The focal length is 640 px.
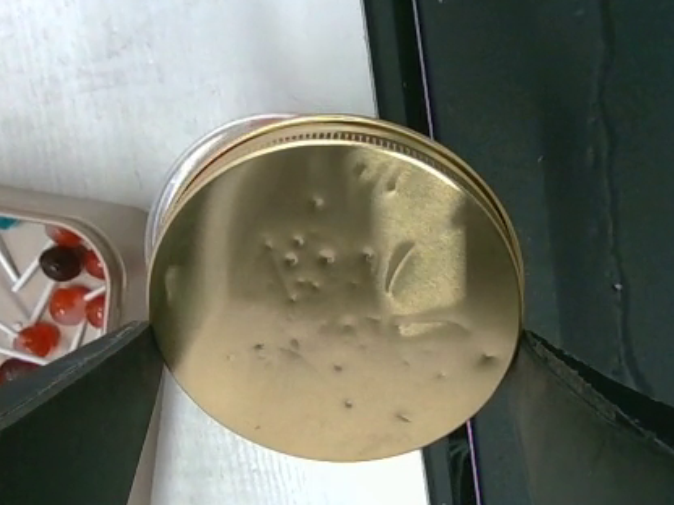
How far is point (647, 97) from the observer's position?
0.778ft

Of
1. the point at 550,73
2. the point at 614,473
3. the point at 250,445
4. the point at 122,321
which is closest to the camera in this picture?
the point at 614,473

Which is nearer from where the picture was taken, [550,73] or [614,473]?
[614,473]

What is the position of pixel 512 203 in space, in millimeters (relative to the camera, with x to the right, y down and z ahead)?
(68, -19, 245)

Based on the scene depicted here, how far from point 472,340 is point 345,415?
34mm

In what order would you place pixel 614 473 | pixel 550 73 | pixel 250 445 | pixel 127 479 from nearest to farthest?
pixel 614 473, pixel 127 479, pixel 550 73, pixel 250 445

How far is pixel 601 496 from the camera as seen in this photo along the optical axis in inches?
3.57

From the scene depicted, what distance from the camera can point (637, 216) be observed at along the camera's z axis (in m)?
0.24

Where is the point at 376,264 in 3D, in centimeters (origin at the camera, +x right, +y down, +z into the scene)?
(0.8, 0.2, 12.9)

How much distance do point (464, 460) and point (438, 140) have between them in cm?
13.0

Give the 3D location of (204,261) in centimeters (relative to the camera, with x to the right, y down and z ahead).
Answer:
(-2.7, 0.2, 13.2)

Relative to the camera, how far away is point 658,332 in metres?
0.25

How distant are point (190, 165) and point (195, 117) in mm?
19

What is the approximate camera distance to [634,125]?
9.39 inches

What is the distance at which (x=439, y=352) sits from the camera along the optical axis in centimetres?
13.6

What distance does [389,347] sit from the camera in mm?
136

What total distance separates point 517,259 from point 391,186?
3.4 centimetres

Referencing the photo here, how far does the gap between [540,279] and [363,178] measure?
147mm

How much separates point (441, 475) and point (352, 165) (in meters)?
0.18

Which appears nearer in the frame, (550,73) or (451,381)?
(451,381)

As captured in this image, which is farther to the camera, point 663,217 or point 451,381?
point 663,217

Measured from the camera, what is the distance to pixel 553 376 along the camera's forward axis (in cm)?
11.4

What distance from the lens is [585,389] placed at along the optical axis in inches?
4.01
